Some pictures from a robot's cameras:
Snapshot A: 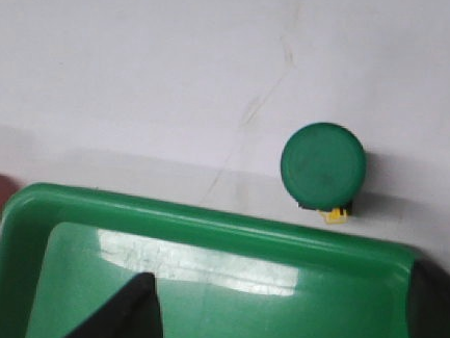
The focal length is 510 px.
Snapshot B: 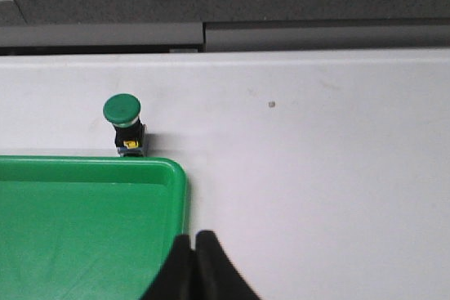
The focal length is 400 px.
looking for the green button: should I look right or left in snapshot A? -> right
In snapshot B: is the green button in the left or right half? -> left
